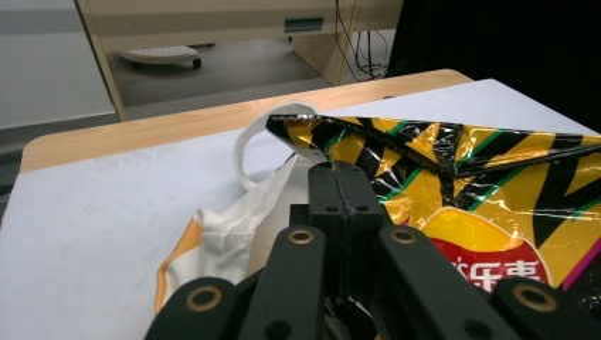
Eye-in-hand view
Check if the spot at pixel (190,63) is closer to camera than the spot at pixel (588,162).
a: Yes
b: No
b
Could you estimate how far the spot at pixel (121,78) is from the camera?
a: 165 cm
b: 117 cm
a
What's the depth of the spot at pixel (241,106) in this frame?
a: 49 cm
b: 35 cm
a
